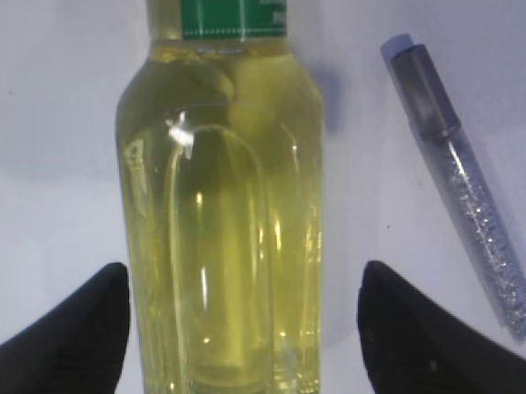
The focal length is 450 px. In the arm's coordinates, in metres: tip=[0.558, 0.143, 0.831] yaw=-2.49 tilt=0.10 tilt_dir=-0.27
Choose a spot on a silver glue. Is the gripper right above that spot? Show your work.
Silver glue: pixel (467, 185)
Going straight down, the gripper lands at: (251, 208)
Error right in the image ≈ 0.079 m
Error up in the image ≈ 0.014 m
Image right, in the arm's axes = (cos(yaw), sin(yaw)) = (cos(-2.49), sin(-2.49)) = (-0.795, -0.606)
Image up, in the arm's axes = (-sin(yaw), cos(yaw)) = (0.606, -0.795)
Move = error right × image right + error up × image up = 0.079 × (-0.795, -0.606) + 0.014 × (0.606, -0.795) = (-0.054, -0.059) m
Target = tip + move = (0.558, 0.143) + (-0.054, -0.059) = (0.504, 0.084) m
Distance to move = √((-0.054)² + (-0.059)²) = 0.080 m
Lined up (within 0.02 m)? 0.080 ≥ 0.02, so no
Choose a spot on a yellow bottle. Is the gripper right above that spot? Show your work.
Yellow bottle: pixel (222, 245)
Going straight down, the gripper lands at: (251, 208)
Error right in the image ≈ -0.007 m
Error up in the image ≈ 0.009 m, after correcting for the viewing angle (in raw pixels, the point is below the landing spot)
Image right, in the arm's axes = (cos(yaw), sin(yaw)) = (cos(-2.49), sin(-2.49)) = (-0.795, -0.606)
Image up, in the arm's axes = (-sin(yaw), cos(yaw)) = (0.606, -0.795)
Move = error right × image right + error up × image up = -0.007 × (-0.795, -0.606) + 0.009 × (0.606, -0.795) = (0.011, -0.003) m
Target = tip + move = (0.558, 0.143) + (0.011, -0.003) = (0.569, 0.140) m
Distance to move = √(0.011² + (-0.003)²) = 0.011 m
Lined up (within 0.02 m)? 0.011 < 0.02, so yes
